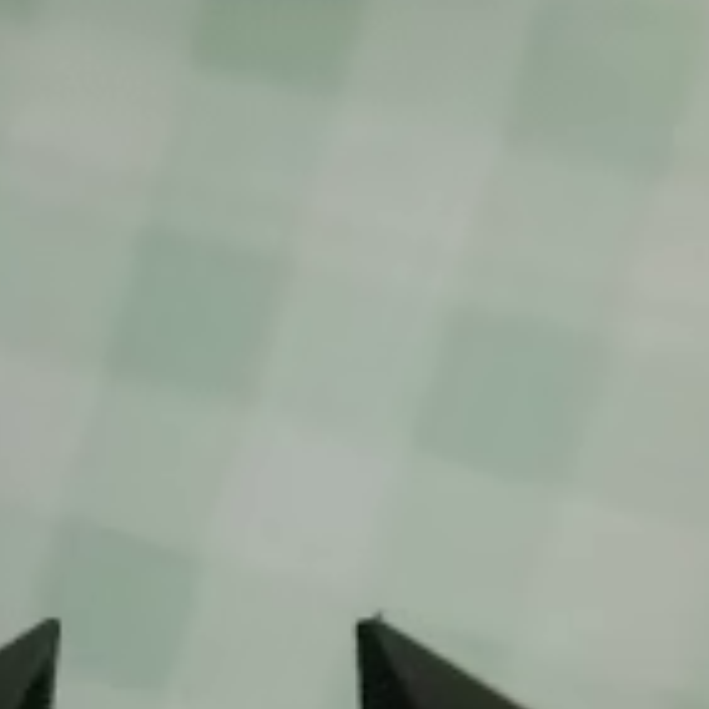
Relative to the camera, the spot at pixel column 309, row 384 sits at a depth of 29 centimetres.
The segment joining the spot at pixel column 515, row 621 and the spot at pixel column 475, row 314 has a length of 8 centimetres.
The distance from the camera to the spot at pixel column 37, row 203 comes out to 29 centimetres.
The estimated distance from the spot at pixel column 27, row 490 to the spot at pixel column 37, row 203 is 7 centimetres.
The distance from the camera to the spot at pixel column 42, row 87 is 29 centimetres.
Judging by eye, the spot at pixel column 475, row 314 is 29 centimetres from the camera.
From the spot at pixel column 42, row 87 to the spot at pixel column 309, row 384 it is 10 centimetres.
